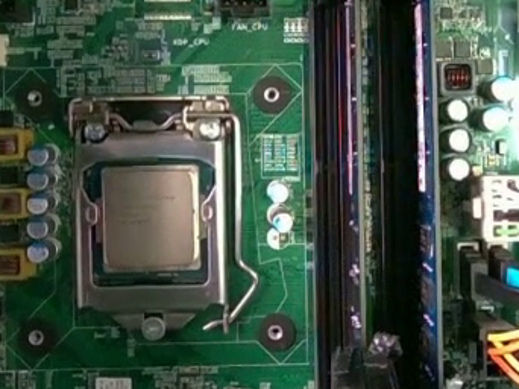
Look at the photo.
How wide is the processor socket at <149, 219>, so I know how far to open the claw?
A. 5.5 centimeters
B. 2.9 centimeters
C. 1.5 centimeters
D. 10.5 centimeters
B
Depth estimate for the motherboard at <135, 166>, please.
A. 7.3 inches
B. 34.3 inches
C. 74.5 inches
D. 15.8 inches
A
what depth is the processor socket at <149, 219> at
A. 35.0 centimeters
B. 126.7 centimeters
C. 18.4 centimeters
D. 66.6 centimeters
C
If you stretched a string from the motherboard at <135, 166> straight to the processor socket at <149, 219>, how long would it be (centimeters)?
1.7 centimeters.
